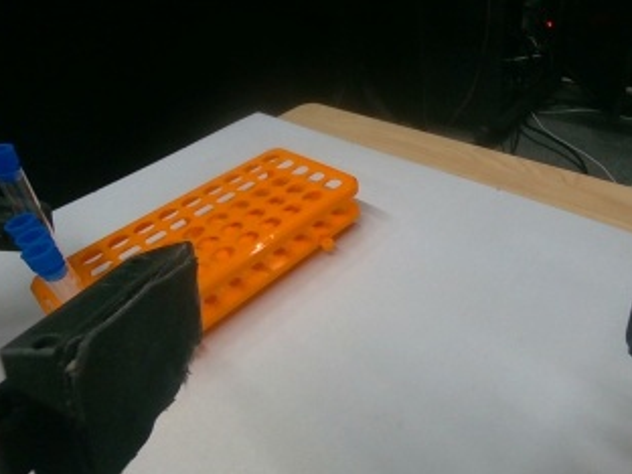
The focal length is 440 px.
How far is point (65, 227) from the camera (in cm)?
47.3
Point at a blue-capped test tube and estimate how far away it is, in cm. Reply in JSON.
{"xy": [1, 159], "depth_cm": 25.5}
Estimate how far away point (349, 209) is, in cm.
39.5
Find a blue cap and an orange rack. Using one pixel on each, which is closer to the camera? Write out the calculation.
Blue cap: pixel (41, 256), depth: about 23.5 cm
Orange rack: pixel (268, 211), depth: about 36.3 cm
Depths: 23.5 < 36.3
Closer: blue cap
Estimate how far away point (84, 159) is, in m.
0.981
